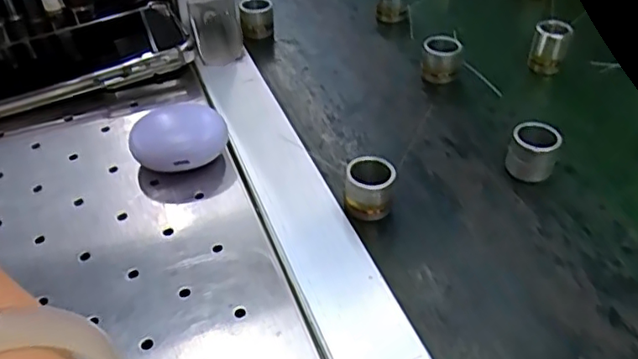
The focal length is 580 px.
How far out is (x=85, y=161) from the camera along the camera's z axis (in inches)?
13.05

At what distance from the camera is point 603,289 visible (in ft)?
0.863

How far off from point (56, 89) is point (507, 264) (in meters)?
0.282

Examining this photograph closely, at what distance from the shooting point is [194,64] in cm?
38.7

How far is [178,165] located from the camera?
310 mm

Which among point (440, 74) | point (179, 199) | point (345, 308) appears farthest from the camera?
point (440, 74)

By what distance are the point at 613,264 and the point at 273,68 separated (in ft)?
0.808

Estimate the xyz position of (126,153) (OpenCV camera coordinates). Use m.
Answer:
(-0.109, -0.014, 0.329)

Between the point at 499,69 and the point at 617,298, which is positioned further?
the point at 499,69

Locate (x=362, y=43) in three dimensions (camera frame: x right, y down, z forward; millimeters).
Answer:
(32, -101, 428)

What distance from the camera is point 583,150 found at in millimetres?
337

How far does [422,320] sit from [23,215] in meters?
0.209

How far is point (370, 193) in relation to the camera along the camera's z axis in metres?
0.288

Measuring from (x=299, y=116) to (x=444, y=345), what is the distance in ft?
0.566

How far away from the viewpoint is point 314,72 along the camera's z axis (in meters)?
0.395

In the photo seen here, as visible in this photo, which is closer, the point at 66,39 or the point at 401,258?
the point at 401,258

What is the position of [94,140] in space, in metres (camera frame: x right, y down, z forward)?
(-0.133, -0.023, 0.345)

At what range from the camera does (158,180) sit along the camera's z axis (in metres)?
0.316

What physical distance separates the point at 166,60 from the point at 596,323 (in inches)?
11.13

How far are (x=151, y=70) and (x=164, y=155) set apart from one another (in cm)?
9.0

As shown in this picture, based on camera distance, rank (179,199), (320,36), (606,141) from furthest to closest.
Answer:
(320,36) → (606,141) → (179,199)

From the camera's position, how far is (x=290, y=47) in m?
0.421
